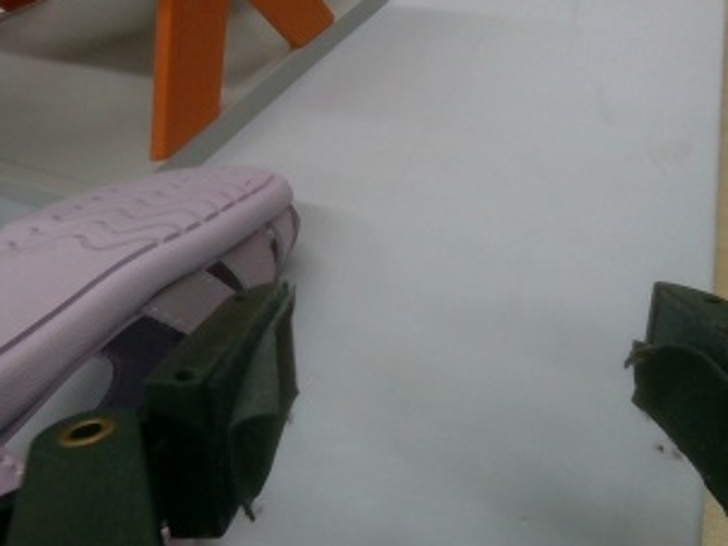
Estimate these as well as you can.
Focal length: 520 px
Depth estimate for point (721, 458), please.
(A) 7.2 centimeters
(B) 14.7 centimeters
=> A
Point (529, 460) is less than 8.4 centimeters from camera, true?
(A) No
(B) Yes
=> A
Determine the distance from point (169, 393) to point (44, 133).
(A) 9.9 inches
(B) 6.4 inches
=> A
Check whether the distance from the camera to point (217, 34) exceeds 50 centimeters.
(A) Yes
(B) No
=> B
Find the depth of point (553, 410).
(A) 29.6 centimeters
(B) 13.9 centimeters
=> B
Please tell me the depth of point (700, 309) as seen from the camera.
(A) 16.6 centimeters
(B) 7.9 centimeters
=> B
